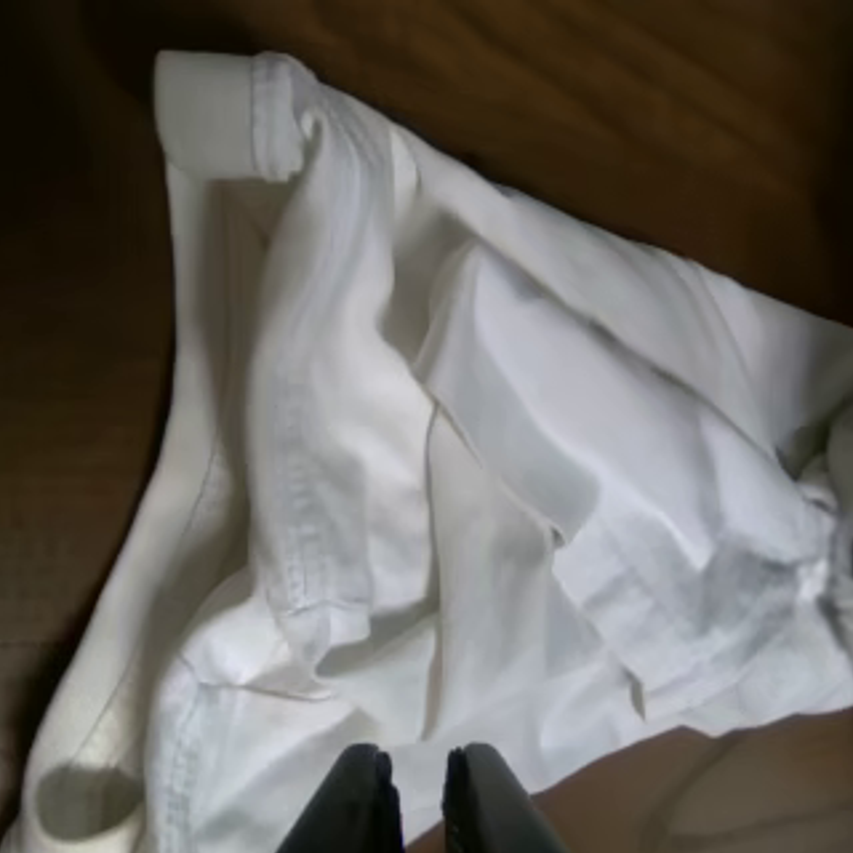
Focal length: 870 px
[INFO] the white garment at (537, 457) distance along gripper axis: 4 in.
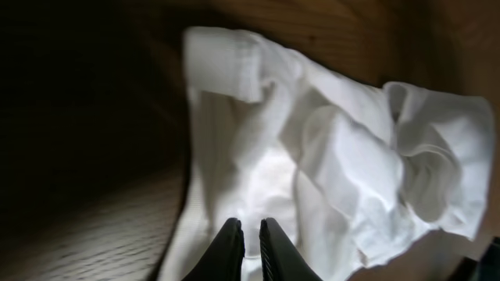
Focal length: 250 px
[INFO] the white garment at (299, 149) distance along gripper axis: 2 in.
